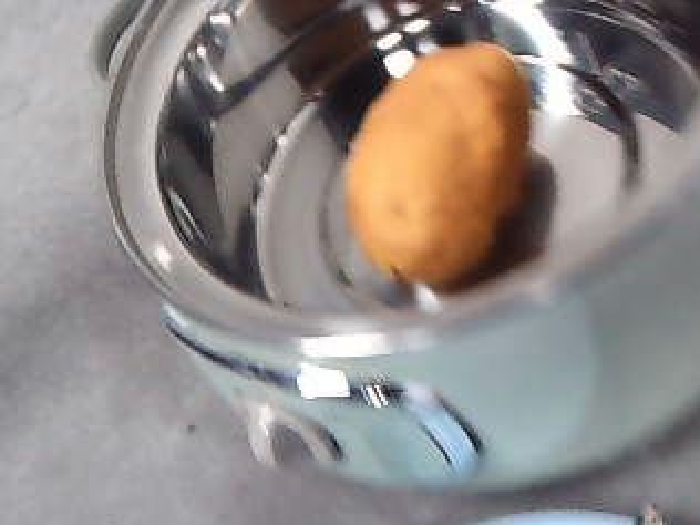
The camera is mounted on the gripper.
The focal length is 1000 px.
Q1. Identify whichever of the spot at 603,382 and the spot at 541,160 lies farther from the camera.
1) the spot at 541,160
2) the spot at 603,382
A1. 1) the spot at 541,160

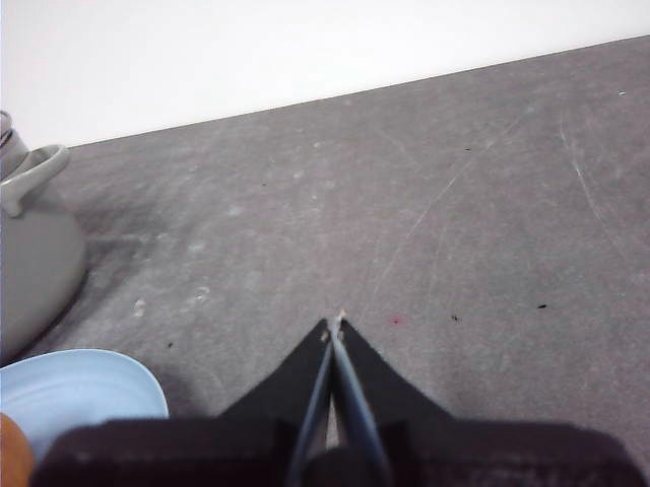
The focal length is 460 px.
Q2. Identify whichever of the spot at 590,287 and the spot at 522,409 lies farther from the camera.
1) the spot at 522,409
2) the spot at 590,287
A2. 2) the spot at 590,287

